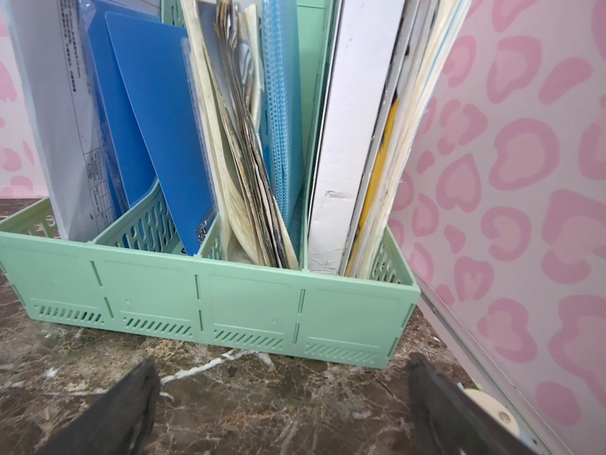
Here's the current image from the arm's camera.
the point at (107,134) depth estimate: 19.2 centimeters.
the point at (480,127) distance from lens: 34.7 centimeters.
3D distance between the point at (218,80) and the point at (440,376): 18.7 centimeters.
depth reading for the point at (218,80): 16.6 centimeters.
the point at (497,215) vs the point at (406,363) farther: The point at (497,215).
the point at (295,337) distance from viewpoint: 21.6 centimeters.
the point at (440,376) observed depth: 8.5 centimeters.
